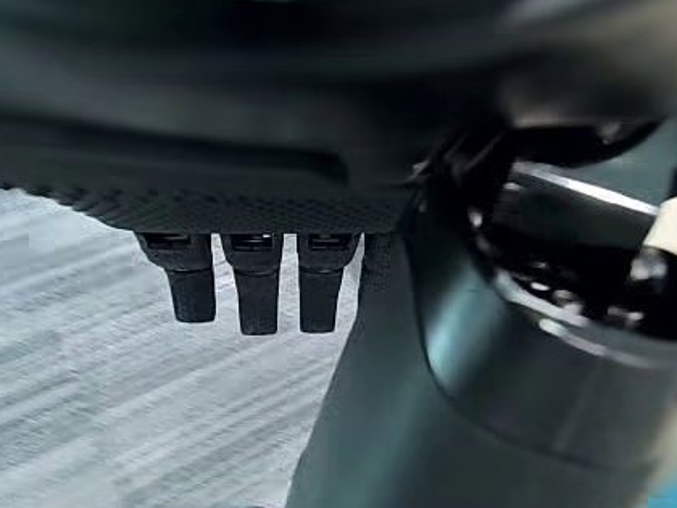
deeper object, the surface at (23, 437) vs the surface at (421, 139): the surface at (23, 437)
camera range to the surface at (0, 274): 55 cm
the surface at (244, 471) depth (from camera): 54 cm
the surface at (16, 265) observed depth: 56 cm
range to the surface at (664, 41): 5 cm
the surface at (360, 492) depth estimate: 8 cm
